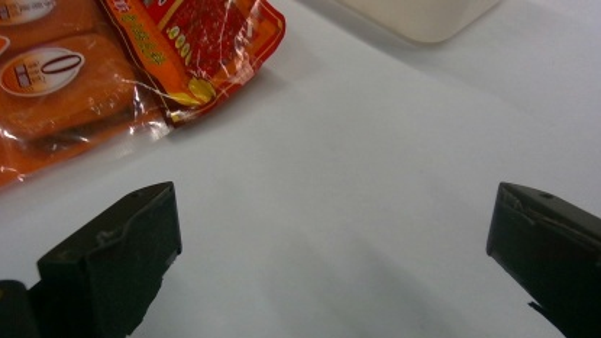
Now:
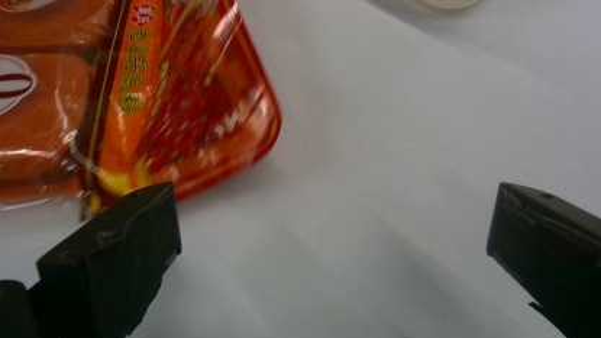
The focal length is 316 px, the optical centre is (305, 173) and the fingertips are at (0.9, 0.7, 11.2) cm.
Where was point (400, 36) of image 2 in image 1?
[382, 67]
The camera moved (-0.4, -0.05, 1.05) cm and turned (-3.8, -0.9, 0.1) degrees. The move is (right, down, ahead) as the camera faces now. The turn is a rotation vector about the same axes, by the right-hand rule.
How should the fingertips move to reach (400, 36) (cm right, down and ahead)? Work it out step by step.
Match in image 1: (382, 67)
Lens distortion: small
With the camera's turn undone = (382, 67) rotated by (3.8, 0.9, -0.1) degrees = (389, 42)
Parallax in x = 389 - 400 = -11 px
Pixels from centre = 389 - 305 = 84 px
Depth = (focal length * move right - pixels from centre * move ahead) / parallax = (316 * (-0.4) - 84 * 1.05) / (-11) = (-126.4 - 88.2) / (-11) = -214.6 / (-11) = 19.5 cm
Right of the camera = (x - centre x) * depth / focal length = (400 - 305) * 19.5 / 316 = 5.9 cm
Down from the camera = (y - centre y) * depth / focal length = (36 - 173) * 19.5 / 316 = -8.5 cm
From the fingertips = (right, down, depth) - fingertips = (5.9, -8.5, 19.5) - (0.9, 0.7, 11.2) = (5.0, -9.2, 8.3) cm
Between the fingers? no
